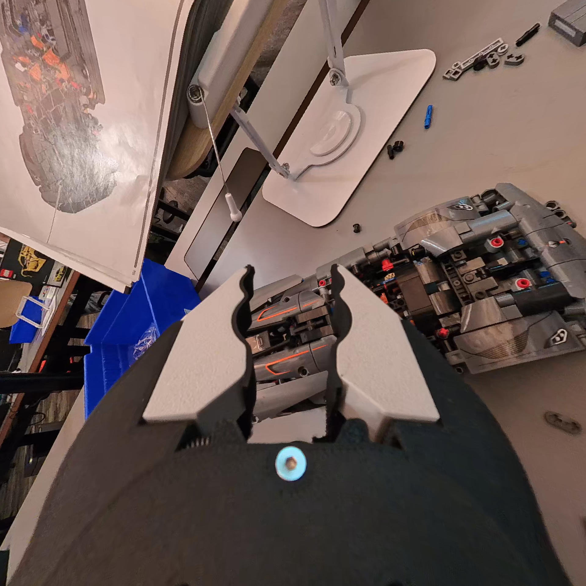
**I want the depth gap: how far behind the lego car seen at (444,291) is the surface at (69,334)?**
153.0 cm.

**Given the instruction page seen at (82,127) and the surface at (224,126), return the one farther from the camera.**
The surface at (224,126).

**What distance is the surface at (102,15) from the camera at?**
16.1 cm.

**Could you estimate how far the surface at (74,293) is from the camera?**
162.3 cm.

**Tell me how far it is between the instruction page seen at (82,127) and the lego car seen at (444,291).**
29.7 cm.

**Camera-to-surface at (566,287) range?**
13.9 cm.

